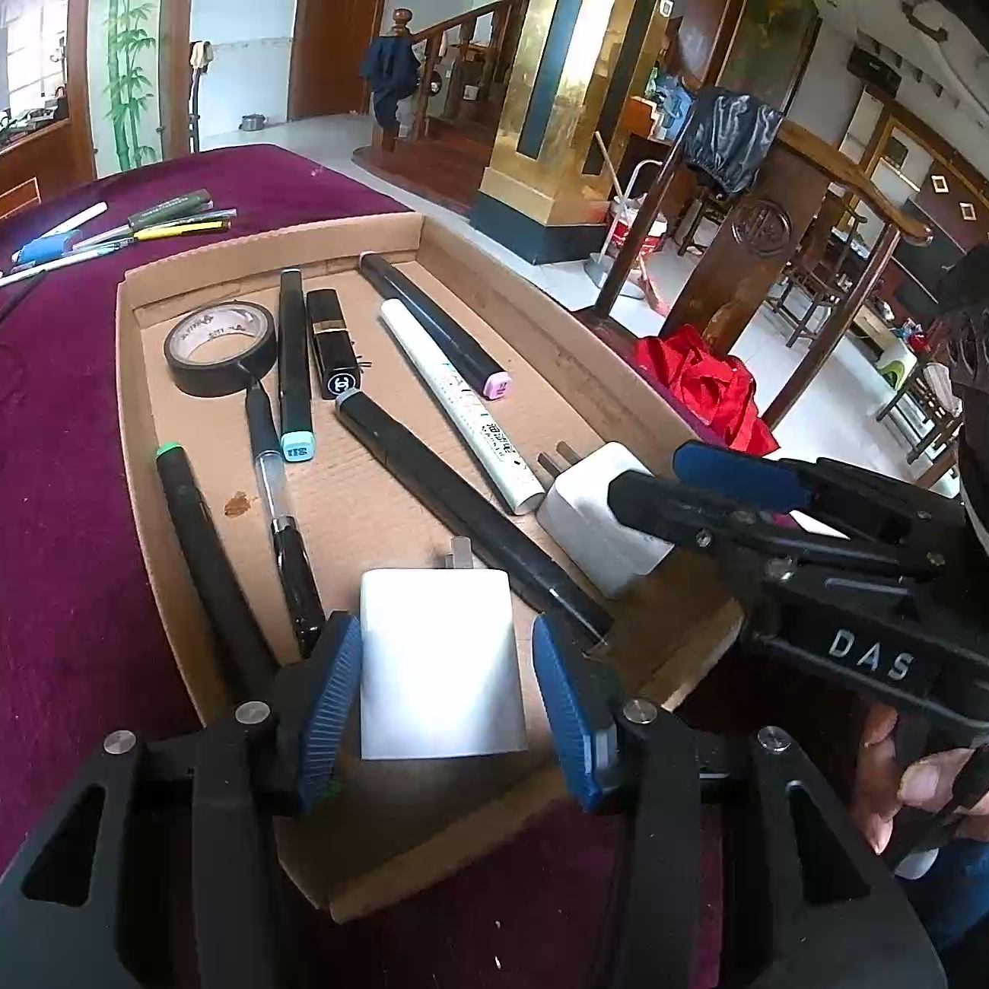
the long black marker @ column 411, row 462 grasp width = 1.7 centimetres.
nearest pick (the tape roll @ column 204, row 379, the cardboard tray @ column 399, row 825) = The cardboard tray.
